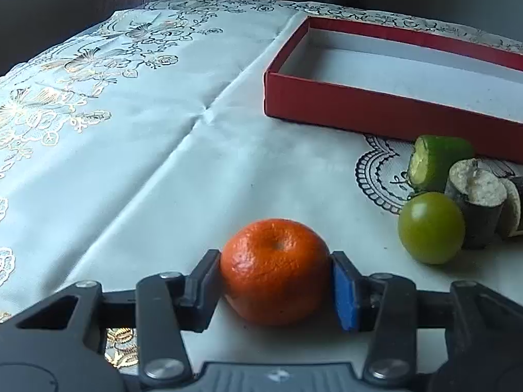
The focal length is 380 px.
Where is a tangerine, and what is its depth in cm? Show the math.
Position in the image: (275, 267)
Opposite edges: (269, 218), (281, 325)
Apparent span = sqrt((281 - 269)^2 + (325 - 218)^2) = 108 px
True span ≈ 3.9 cm
Distance from the camera = focal length * true span / apparent span = 380 * 3.9 / 108 = 13.7 cm
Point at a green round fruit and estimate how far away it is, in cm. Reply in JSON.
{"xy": [430, 224], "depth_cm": 16.3}
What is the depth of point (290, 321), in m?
0.13
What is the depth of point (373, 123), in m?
0.26
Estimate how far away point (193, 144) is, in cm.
25.1
